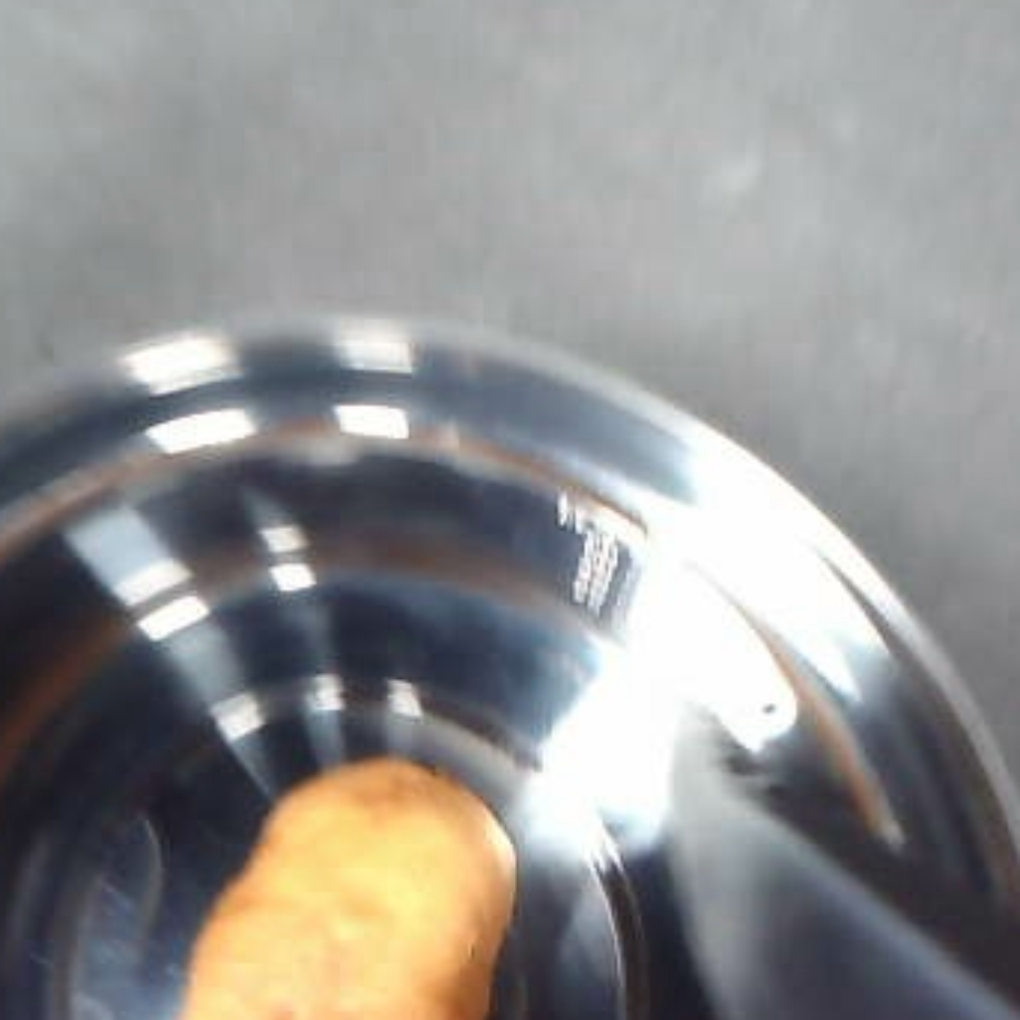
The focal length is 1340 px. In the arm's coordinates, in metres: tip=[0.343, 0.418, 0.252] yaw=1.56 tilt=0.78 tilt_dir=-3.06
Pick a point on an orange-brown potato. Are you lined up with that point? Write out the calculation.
Orange-brown potato: pixel (350, 976)
Where the gripper would land, going straight down: (374, 926)
Offset right in the image: about -0.005 m
Offset up in the image: about -0.009 m
Image right, in the arm's axes = (cos(yaw), sin(yaw)) = (cos(1.56), sin(1.56)) = (0.011, 1.000)
Image up, in the arm's axes = (-sin(yaw), cos(yaw)) = (-1.000, 0.011)
Move = offset right * image right + offset up * image up = -0.005 * (0.011, 1.000) + (-0.009) * (-1.000, 0.011) = (0.009, -0.005) m
New position = tip + move = (0.343, 0.418) + (0.009, -0.005) = (0.352, 0.413) m
Distance to move = sqrt(0.009^2 + (-0.005)^2) = 0.010 m
Lined up (within 0.02 m)? 0.010 < 0.02, so yes
